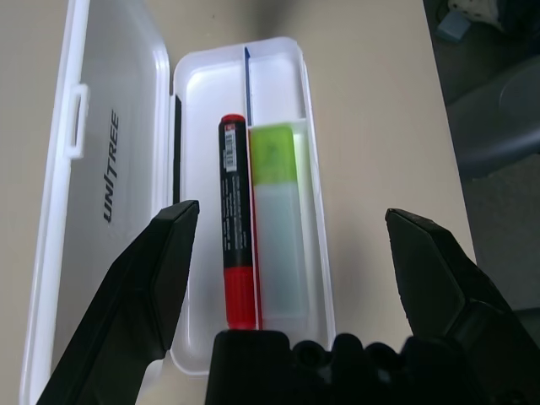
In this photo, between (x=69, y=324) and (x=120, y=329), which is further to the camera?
(x=69, y=324)

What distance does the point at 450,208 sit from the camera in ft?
0.598

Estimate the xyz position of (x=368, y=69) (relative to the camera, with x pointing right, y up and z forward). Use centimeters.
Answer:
(6.4, 8.6, 21.6)

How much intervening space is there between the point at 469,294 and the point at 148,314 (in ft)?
0.248

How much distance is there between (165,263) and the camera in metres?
0.089

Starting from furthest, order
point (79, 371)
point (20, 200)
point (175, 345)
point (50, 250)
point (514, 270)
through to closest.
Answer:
point (514, 270) > point (20, 200) > point (175, 345) > point (50, 250) > point (79, 371)

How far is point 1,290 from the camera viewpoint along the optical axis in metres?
0.220

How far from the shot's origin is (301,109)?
0.213m

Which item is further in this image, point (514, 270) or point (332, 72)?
point (514, 270)

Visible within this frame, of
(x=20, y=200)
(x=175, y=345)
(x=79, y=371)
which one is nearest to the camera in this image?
(x=79, y=371)

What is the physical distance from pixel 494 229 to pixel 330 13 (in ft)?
2.826

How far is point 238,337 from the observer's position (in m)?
0.065

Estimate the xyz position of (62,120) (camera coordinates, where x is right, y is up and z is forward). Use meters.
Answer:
(-0.072, 0.029, 0.115)

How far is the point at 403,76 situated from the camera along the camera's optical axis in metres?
0.210

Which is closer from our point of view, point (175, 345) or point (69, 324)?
point (69, 324)

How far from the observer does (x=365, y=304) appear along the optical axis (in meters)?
0.177

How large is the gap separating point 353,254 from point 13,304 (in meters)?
0.220

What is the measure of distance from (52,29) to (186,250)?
0.279 meters

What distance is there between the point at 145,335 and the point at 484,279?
0.084 metres

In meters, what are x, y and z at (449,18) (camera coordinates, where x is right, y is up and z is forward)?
(0.565, 0.579, 1.041)

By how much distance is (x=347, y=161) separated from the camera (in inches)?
7.93

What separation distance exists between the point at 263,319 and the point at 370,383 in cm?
13.0

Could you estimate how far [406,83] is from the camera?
0.208 meters
